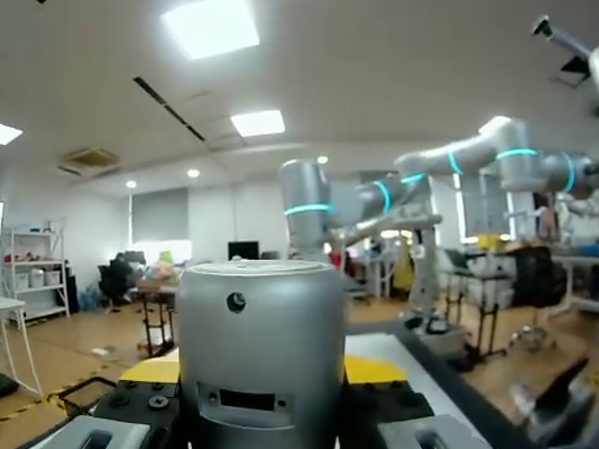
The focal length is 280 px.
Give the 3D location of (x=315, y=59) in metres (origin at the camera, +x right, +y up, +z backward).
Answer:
(0.178, 1.494, -2.187)

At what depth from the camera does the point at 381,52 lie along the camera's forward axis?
81.49 inches

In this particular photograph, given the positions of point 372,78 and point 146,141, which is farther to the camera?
point 146,141

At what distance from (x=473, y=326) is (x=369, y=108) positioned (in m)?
2.806

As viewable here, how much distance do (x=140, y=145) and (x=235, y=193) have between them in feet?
6.954

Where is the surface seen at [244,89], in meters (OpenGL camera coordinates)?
(-0.531, 1.404, -2.577)

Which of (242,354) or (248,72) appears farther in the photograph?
(248,72)

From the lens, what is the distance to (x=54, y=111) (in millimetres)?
1911

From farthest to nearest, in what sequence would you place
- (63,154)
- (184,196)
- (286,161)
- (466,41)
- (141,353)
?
(184,196), (286,161), (63,154), (141,353), (466,41)

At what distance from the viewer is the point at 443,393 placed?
0.364 metres

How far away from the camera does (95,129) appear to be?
2607 millimetres

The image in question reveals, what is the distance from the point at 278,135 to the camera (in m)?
3.809

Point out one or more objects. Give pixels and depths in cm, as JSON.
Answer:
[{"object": "inspection probe", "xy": [262, 321], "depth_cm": 6.4}]

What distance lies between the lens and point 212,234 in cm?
504.6

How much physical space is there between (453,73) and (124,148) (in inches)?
169.45

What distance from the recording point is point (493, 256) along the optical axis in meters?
3.695

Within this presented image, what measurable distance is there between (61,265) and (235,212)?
3.461 m

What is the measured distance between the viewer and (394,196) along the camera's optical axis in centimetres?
81.6
